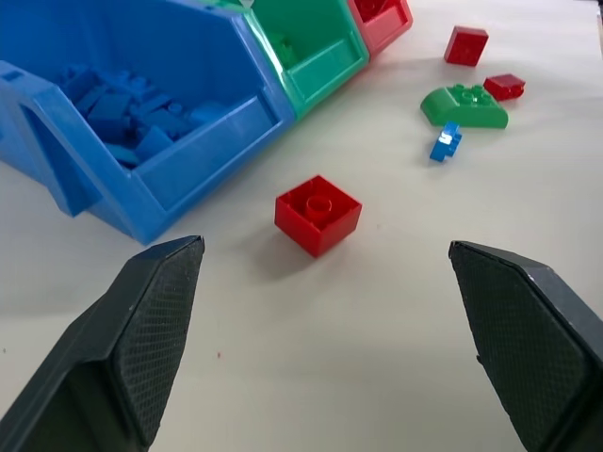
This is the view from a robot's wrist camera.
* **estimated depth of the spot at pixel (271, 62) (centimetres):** 21
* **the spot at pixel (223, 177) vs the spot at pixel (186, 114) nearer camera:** spot at pixel (223, 177)
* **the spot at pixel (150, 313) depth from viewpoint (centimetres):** 7
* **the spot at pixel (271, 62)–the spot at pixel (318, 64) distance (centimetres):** 5
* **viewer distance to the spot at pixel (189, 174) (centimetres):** 17
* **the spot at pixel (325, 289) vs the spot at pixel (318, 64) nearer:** spot at pixel (325, 289)
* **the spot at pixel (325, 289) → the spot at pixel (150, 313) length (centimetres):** 11
